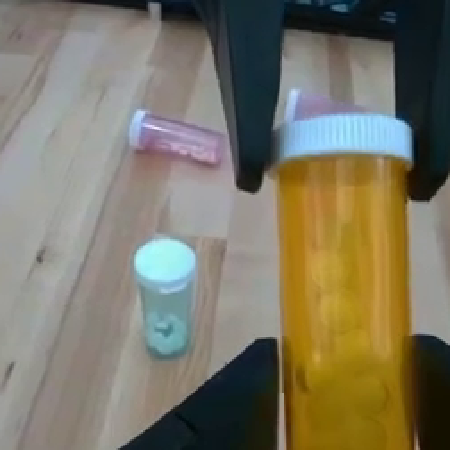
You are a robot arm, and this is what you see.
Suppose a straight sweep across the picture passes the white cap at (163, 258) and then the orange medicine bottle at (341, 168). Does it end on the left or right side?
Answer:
right
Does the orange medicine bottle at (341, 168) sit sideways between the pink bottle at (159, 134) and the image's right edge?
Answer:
yes
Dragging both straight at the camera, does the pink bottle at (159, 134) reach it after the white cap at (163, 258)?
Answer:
yes
